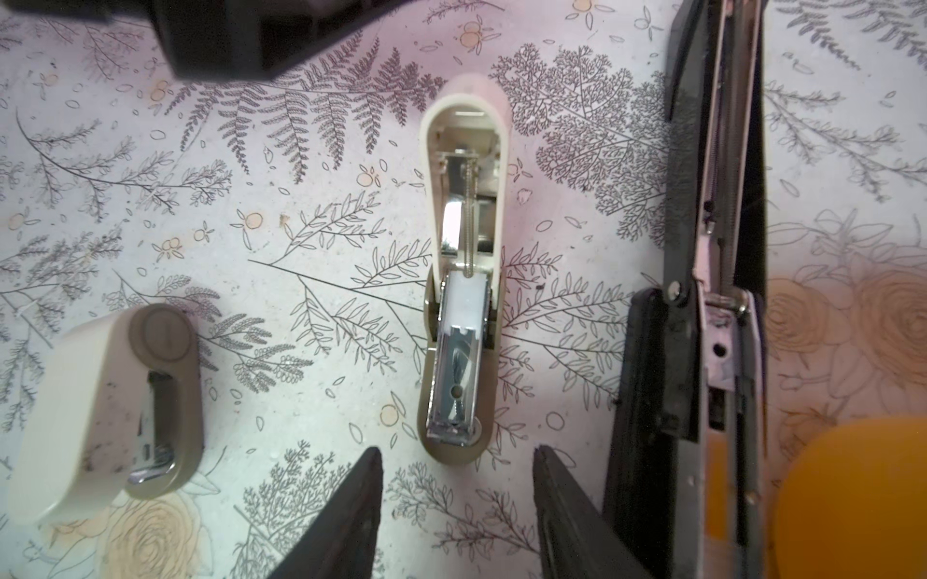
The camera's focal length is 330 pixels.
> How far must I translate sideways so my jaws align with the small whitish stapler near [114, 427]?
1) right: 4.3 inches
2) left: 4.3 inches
2) left: 4.3 inches
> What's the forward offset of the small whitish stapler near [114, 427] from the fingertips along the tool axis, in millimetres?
13 millimetres
